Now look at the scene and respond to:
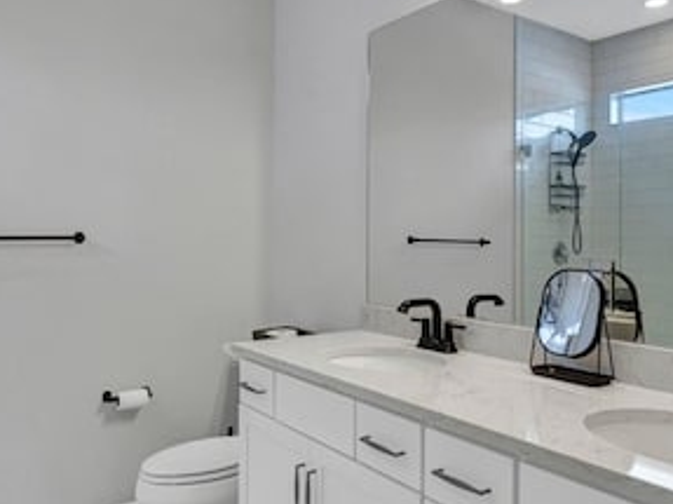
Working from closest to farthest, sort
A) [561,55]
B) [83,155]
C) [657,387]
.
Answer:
[657,387] < [561,55] < [83,155]

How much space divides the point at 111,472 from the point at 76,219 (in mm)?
1003

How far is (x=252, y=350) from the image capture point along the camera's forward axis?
185 centimetres

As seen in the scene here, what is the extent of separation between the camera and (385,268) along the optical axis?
2.20 meters

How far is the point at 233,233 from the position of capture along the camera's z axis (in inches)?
108

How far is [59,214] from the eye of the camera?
235 centimetres

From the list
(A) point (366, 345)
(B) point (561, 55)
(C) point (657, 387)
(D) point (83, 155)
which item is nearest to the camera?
(C) point (657, 387)

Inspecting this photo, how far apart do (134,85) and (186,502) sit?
1.59 meters

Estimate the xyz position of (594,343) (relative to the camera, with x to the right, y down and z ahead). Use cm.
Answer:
(61, 22, 143)

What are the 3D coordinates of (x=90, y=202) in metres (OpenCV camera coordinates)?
(-0.95, -0.19, 2.41)

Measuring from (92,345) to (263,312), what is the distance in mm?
736

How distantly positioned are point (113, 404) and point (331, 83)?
5.04 ft

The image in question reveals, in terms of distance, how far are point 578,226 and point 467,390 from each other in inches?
21.0

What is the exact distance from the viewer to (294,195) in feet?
8.84

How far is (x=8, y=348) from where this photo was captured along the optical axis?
2277 millimetres

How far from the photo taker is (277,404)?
1.73 m

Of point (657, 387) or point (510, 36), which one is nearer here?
point (657, 387)

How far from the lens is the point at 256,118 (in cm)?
278

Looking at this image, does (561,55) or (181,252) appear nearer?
(561,55)

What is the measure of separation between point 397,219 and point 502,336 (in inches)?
23.5

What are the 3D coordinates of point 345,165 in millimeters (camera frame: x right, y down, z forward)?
(41, -343, 2392)

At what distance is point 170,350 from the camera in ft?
8.48
